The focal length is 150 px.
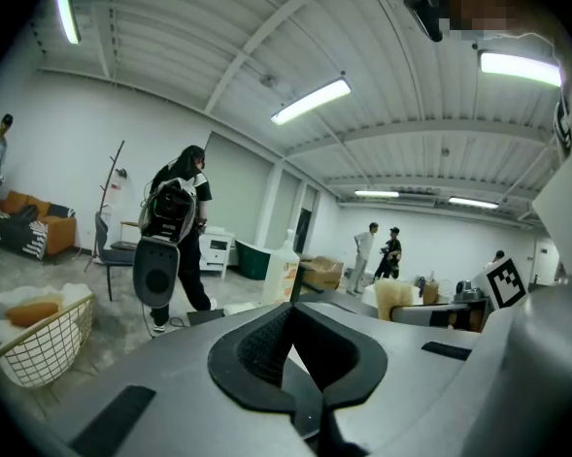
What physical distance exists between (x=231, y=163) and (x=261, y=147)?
2.629 ft

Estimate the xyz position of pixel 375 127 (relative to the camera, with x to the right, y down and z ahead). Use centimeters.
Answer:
(138.2, -159.2, 181.9)

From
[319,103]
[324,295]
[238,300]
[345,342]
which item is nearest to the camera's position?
[345,342]

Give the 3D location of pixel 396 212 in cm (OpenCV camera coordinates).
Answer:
(334.7, -51.5, 380.7)

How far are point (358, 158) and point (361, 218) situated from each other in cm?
227.2

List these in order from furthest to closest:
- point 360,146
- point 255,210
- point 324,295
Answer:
point 255,210
point 360,146
point 324,295

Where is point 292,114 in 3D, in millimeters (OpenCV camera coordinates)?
(84, -1564, 1713)

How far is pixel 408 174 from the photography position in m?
2.737

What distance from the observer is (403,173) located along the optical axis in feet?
9.151

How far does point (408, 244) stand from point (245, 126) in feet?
16.483

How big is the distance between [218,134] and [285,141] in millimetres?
1417

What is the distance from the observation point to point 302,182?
13.654 feet

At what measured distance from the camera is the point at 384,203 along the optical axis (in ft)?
13.138

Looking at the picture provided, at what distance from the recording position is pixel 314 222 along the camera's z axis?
4.519m

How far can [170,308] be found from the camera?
1219 millimetres

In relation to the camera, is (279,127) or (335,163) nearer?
(279,127)

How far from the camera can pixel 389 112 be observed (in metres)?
1.452

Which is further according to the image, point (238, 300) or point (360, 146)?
point (360, 146)

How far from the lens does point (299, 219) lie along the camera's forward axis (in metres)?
4.418

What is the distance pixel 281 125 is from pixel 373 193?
303.0 centimetres

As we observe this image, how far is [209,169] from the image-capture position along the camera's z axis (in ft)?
8.571

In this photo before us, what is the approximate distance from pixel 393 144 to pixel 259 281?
3.562 meters

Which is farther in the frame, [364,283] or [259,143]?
[364,283]
